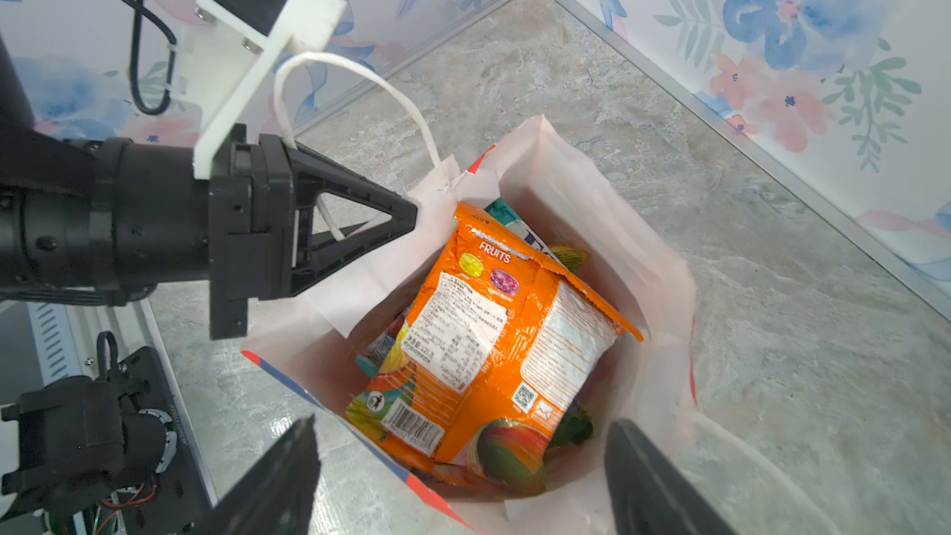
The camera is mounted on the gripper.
1. Relative to the gripper, how far over to the left or right is the orange snack near 497,343? Roughly is fine. Answer in a sentence.
With respect to the gripper tips, the lateral displacement of the orange snack near 497,343 is 23 millimeters to the right.
2. Report the distance the orange snack near 497,343 lies ahead of the fingertips along the gripper's heading. Roughly is fine. Answer in a sentence.
Depth-wise, along the approach, the orange snack near 497,343 lies in front of the fingers by 121 millimeters.
